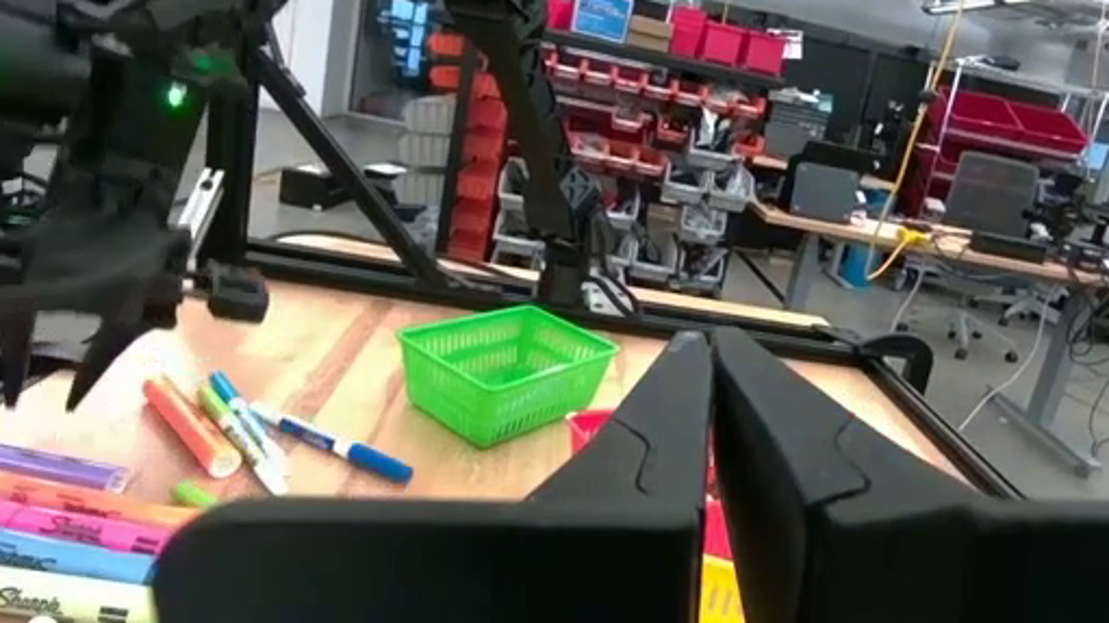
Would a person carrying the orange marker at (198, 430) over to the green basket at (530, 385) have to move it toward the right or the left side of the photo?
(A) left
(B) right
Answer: B
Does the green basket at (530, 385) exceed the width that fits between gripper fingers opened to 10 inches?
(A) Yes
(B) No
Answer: B
